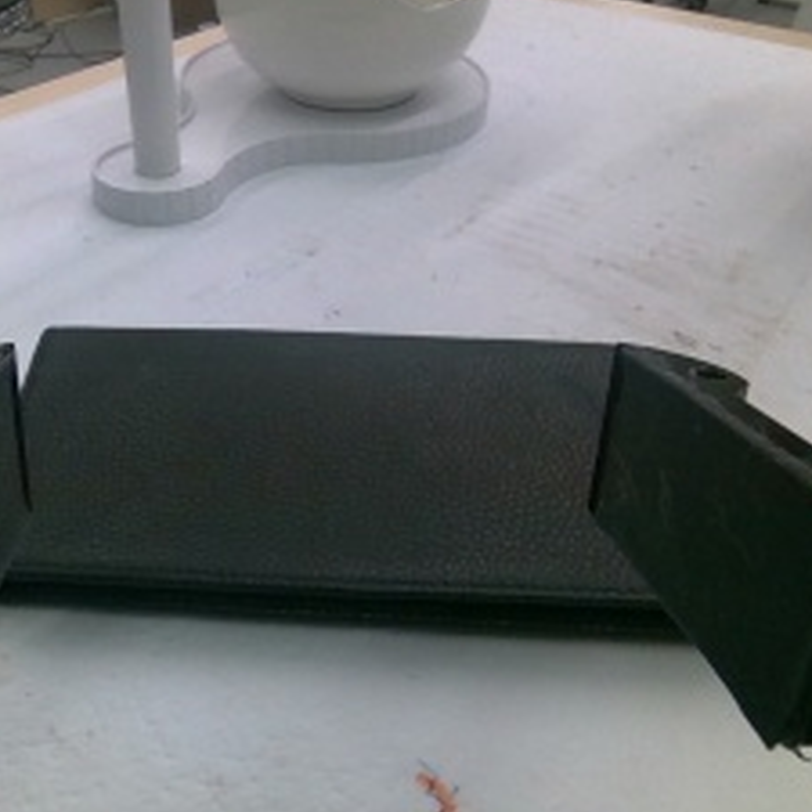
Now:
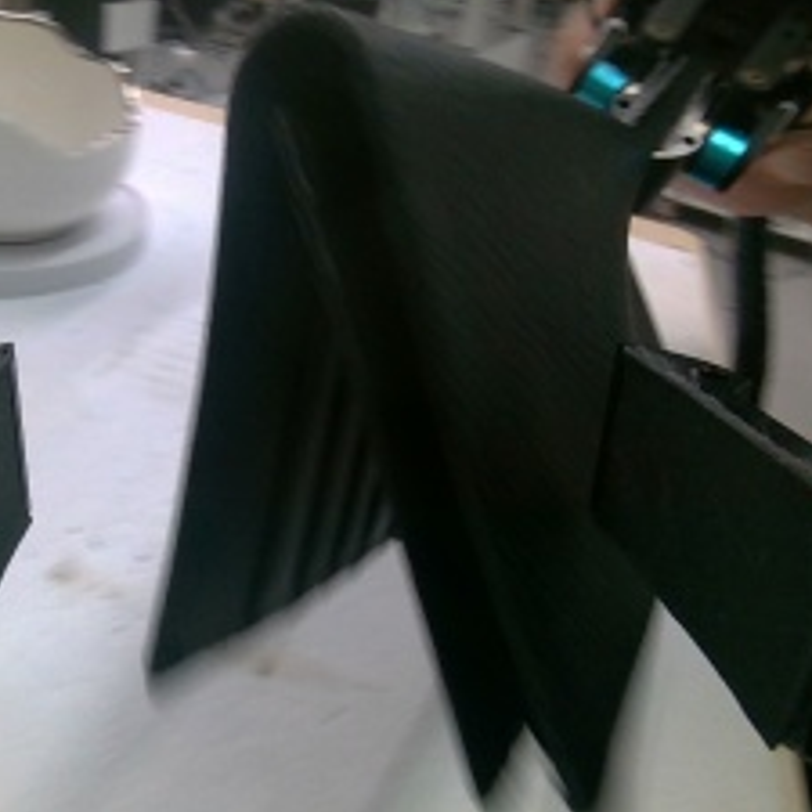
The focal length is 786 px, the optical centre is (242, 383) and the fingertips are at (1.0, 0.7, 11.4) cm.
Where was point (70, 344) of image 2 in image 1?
[412, 209]
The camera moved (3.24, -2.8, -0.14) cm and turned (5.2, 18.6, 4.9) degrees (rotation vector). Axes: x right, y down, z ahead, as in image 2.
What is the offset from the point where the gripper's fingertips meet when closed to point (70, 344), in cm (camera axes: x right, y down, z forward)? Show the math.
In image 1: (412, 209)
Lens distortion: small
Corrected for the turn = (412, 209) rotated by (-5.2, -18.6, -4.9) degrees = (141, 282)
Shift in x = 141 − 70 = 71 px
Pixels from centre = 141 − 242 = -101 px
Depth = (focal length × move right − pixels from centre × move ahead) ÷ shift = (786 × 3.24 − (-101) × (-0.14)) ÷ 71 = (2546.64 − 14.14) ÷ 71 = 2532.5 ÷ 71 = 35.7 cm
Right of the camera = (x − centre x) × depth ÷ focal length = (70 − 242) × 35.7 ÷ 786 = -7.8 cm
Down from the camera = (y − centre y) × depth ÷ focal length = (344 − 383) × 35.7 ÷ 786 = -1.8 cm
From the fingertips = (right, down, depth) − fingertips = (-7.8, -1.8, 35.7) − (1.0, 0.7, 11.4) = (-8.8, -2.5, 24.3) cm
Would closing now pinch that exact spot? no
